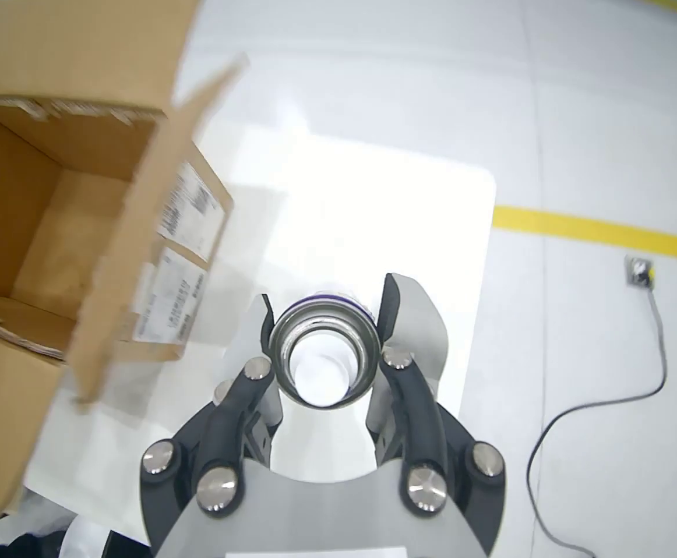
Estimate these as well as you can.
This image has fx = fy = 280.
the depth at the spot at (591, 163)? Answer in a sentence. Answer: The spot at (591, 163) sits 1117mm from the camera.
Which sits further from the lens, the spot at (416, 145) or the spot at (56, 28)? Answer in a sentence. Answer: Between the spot at (416, 145) and the spot at (56, 28), the one that lies farther from the camera is the spot at (416, 145).
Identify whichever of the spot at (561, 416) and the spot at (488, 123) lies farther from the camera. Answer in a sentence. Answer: In terms of distance to the camera, between the spot at (561, 416) and the spot at (488, 123) the larger belongs to the spot at (488, 123).
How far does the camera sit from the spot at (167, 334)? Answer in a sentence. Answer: The distance from the camera to the spot at (167, 334) is 318mm.
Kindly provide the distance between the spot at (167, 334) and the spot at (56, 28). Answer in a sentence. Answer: The 3D distance between the spot at (167, 334) and the spot at (56, 28) comes to 355mm.
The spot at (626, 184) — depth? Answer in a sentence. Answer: Seen from the camera, the spot at (626, 184) lies at a depth of 1090mm.
